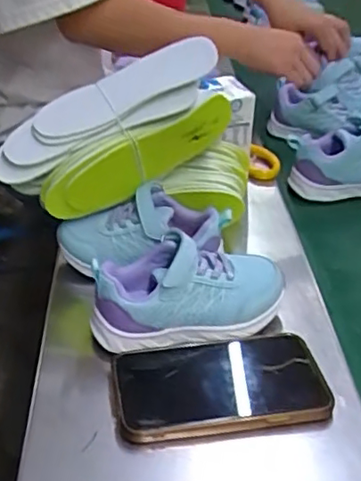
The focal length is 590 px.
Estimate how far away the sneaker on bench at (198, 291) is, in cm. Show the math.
Opposite edges: (94, 300), (283, 277)
Actual size parallel to the image plane ≈ 15.7 cm
Size in the image = √((283 − 94)² + (300 − 277)²) = 190 px
Distance = focal length × actual size ÷ size in the image = 590 × 15.7 ÷ 190 = 48.8 cm
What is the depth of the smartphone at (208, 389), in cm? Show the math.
Opposite edges: (115, 401), (323, 375)
Actual size parallel to the image plane ≈ 15.7 cm
Size in the image = √((323 − 115)² + (401 − 375)²) = 210 px
Distance = focal length × actual size ÷ size in the image = 590 × 15.7 ÷ 210 = 44.1 cm
